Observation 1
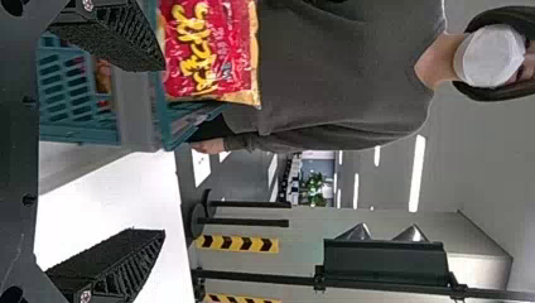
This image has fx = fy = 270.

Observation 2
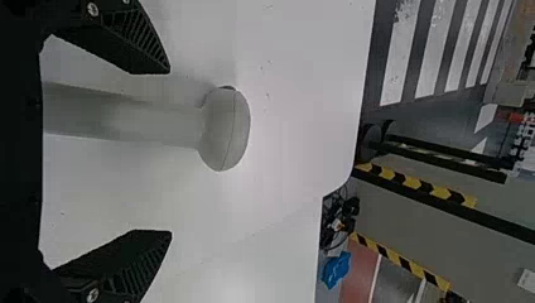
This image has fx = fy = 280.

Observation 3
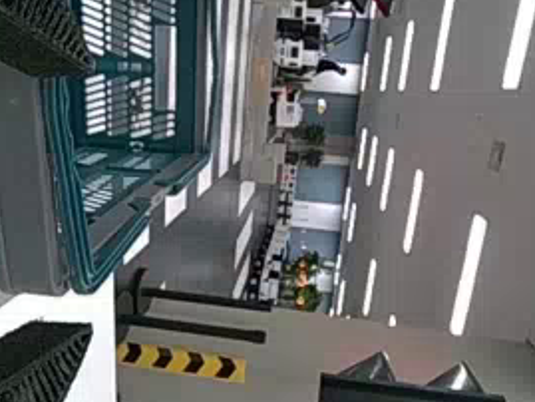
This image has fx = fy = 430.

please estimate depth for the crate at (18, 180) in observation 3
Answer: 0.19 m
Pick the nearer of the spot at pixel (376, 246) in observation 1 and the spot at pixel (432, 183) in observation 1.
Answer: the spot at pixel (376, 246) in observation 1
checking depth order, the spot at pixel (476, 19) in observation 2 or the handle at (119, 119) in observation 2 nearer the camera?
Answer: the handle at (119, 119) in observation 2
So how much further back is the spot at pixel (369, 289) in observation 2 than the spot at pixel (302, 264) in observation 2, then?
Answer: 2.90 m
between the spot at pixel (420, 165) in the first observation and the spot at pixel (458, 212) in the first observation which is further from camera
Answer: the spot at pixel (420, 165) in the first observation
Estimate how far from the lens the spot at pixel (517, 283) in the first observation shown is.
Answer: 2.15 m
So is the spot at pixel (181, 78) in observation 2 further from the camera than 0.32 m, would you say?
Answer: no
